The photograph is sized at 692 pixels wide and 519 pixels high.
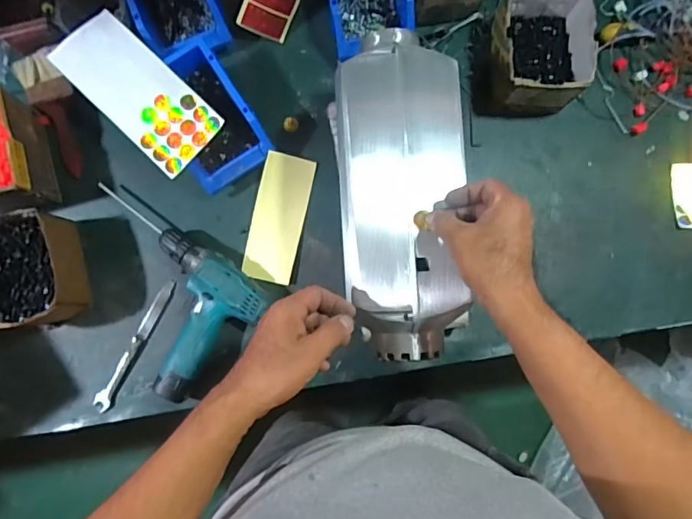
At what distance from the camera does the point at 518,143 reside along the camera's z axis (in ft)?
2.379

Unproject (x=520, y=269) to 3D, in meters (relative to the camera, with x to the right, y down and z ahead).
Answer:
(0.151, 0.009, 0.420)

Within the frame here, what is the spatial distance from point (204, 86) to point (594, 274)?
634 mm

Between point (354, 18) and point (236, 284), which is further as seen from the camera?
point (354, 18)

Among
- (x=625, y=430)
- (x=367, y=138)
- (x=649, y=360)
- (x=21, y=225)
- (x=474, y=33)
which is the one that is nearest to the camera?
(x=625, y=430)

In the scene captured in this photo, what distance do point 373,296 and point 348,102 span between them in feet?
0.692

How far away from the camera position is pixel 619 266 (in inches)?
27.94

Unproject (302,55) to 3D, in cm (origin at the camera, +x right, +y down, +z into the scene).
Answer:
(-6.7, -31.4, 74.4)

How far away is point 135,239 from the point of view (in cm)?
71.9

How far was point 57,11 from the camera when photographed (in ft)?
2.224

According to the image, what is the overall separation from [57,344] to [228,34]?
0.520m

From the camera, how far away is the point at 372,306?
51.3 cm

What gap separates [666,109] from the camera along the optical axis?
2.365 ft

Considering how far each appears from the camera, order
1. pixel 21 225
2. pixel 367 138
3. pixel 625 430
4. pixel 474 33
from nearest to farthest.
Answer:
pixel 625 430 → pixel 367 138 → pixel 21 225 → pixel 474 33

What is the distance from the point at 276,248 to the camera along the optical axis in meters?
0.709

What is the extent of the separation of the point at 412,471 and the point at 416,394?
0.965m

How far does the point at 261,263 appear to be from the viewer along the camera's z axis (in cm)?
70.7

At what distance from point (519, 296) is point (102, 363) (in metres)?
0.591

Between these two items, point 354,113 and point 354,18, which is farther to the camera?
point 354,18

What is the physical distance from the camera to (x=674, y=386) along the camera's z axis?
1.296 m

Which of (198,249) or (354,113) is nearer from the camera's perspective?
(354,113)

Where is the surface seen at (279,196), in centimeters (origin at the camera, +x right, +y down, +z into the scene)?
(-9.8, -9.3, 71.0)

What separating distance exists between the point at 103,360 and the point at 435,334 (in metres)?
0.483
